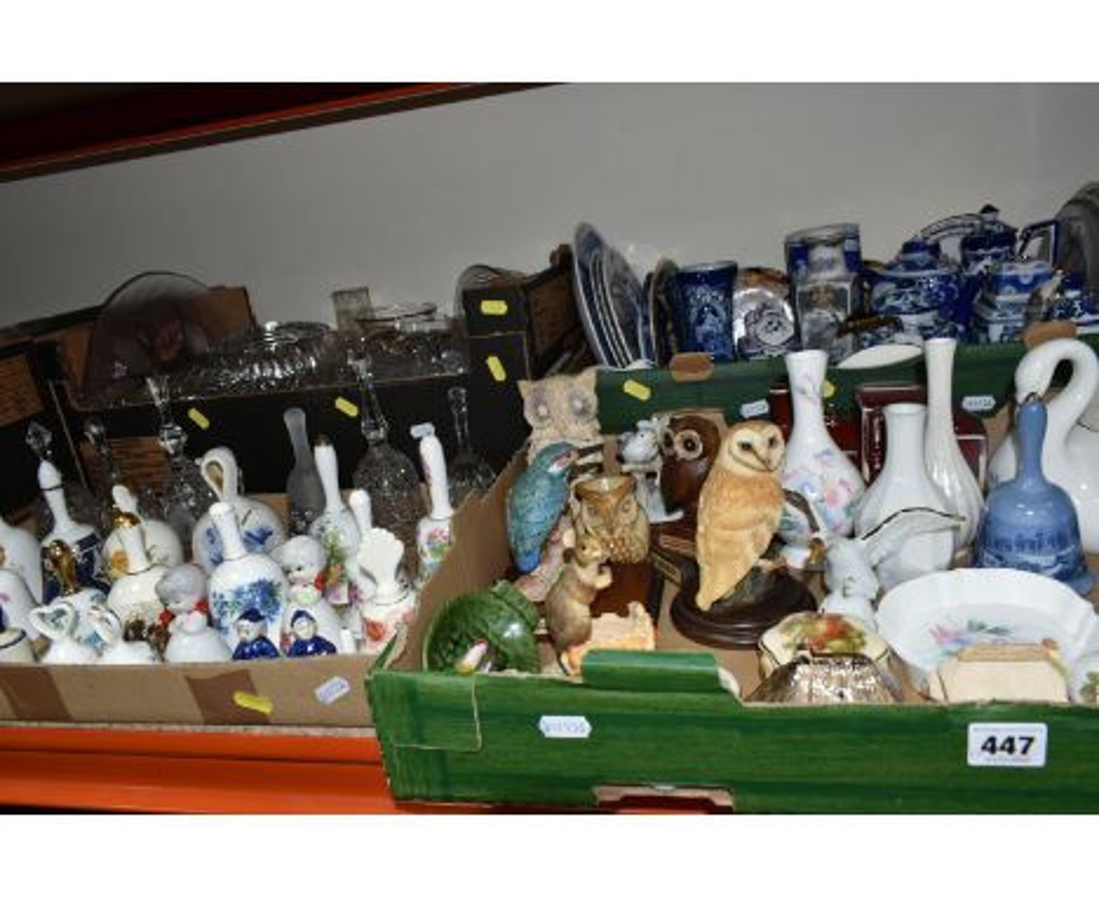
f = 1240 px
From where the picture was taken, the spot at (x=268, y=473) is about 52.5 inches away.
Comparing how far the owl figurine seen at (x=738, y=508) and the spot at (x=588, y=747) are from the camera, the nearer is the spot at (x=588, y=747).
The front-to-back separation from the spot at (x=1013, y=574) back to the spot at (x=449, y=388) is 11.7 inches.
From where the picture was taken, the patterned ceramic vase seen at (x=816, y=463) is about 41.3 inches away.
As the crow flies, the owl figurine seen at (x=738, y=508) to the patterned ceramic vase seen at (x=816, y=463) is 5.7 inches.
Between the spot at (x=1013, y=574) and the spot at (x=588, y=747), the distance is 14.7 inches.
